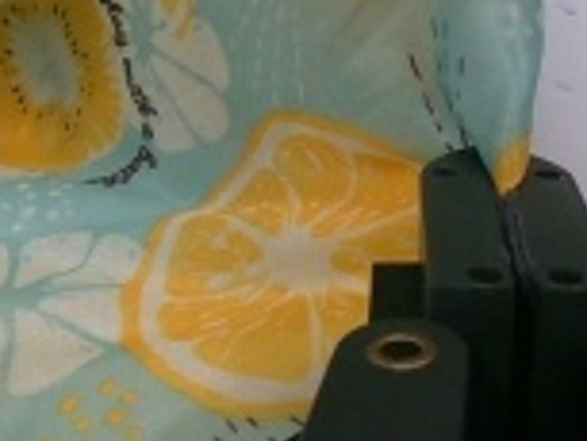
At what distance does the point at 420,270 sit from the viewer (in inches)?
3.77

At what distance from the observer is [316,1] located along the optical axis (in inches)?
5.23

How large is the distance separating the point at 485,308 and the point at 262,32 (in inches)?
3.12

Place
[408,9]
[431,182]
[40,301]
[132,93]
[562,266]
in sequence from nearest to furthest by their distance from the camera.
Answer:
[562,266], [431,182], [408,9], [40,301], [132,93]

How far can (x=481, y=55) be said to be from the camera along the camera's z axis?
10.6 centimetres

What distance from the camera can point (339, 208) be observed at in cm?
14.0

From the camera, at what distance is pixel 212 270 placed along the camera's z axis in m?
0.14

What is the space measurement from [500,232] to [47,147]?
0.11 meters

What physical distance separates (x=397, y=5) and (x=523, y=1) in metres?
0.02

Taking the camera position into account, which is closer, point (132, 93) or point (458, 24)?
point (458, 24)

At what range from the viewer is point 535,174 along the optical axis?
104mm

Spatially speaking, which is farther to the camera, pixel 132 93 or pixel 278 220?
pixel 132 93

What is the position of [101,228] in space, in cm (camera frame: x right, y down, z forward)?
(-3.4, 0.1, 15.8)

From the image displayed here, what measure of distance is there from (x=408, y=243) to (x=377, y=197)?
0.01 m

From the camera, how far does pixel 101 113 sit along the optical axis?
6.77 inches

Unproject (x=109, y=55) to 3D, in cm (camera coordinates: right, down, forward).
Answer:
(-3.6, -3.3, 17.0)

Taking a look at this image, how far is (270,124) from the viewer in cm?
14.8

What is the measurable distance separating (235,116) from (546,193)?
0.232 ft

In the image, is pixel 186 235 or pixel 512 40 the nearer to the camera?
pixel 512 40

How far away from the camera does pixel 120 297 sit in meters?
0.14

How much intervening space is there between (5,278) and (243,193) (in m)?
0.04

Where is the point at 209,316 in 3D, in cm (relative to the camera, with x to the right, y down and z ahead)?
(-1.2, 1.5, 13.2)

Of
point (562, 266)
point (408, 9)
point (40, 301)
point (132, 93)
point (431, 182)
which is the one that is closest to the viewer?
point (562, 266)
